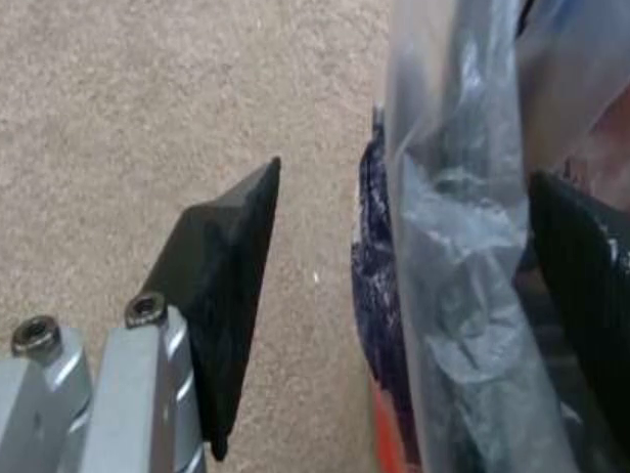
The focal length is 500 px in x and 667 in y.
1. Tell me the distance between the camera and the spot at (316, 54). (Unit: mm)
approximately 358 millimeters
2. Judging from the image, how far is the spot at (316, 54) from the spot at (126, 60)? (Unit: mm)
approximately 131 millimeters
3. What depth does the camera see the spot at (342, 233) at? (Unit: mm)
approximately 334 millimeters
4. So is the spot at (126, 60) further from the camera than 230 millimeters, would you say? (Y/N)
Y
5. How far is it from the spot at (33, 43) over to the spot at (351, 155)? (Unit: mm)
approximately 225 millimeters
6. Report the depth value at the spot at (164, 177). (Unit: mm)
approximately 337 millimeters
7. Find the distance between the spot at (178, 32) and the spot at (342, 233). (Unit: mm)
approximately 159 millimeters
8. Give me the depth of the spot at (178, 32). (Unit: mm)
approximately 359 millimeters
